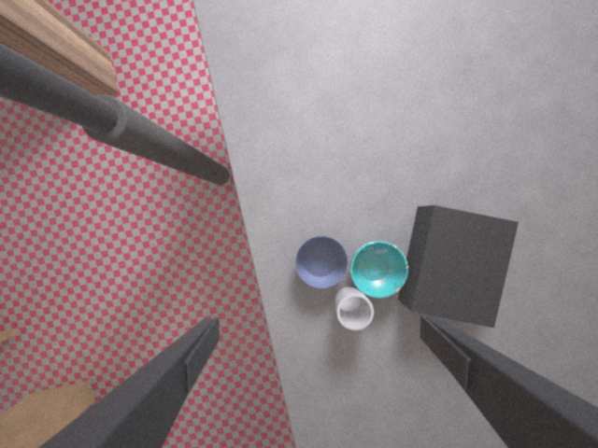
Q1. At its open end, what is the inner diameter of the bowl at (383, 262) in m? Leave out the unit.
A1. 0.099

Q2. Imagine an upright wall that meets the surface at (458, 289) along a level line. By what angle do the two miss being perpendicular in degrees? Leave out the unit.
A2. 0

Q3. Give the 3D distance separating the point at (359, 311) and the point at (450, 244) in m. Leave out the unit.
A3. 0.204

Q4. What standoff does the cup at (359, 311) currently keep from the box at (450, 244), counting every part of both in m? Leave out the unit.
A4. 0.064

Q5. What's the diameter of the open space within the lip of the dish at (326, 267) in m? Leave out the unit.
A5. 0.095

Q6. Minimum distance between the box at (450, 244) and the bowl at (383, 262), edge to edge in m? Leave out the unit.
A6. 0.008

